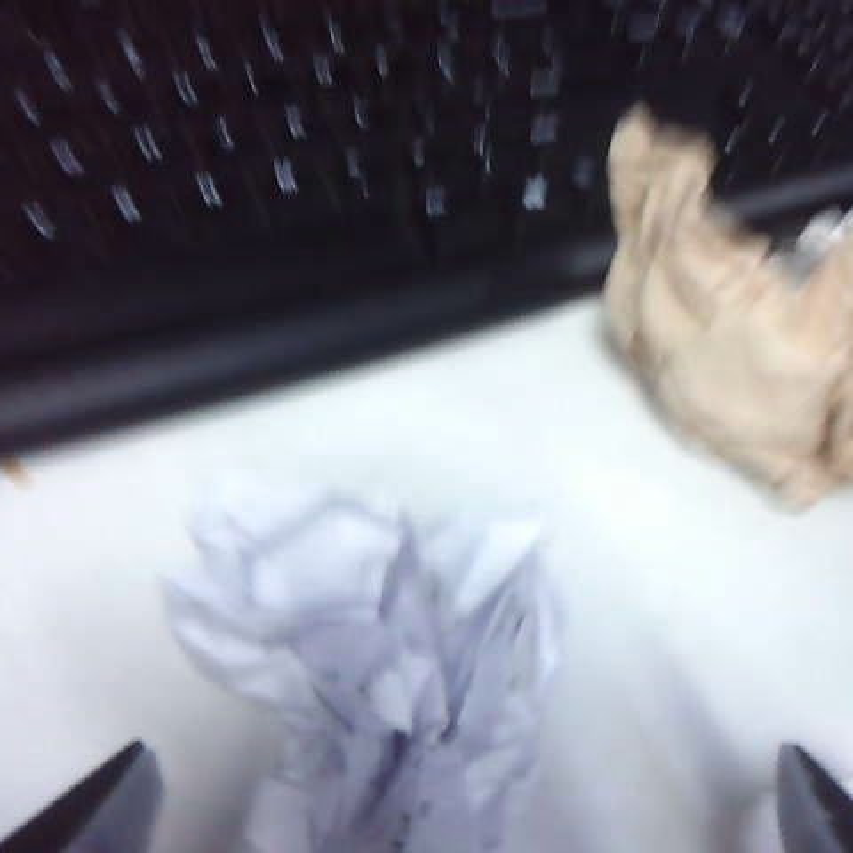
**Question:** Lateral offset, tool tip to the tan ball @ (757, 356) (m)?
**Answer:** That's 0.058 meters to the right.

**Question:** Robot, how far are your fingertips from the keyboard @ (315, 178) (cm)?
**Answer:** I'd put it at 17.0 centimeters.

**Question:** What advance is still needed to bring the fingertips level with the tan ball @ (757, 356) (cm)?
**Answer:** 10.6 centimeters.

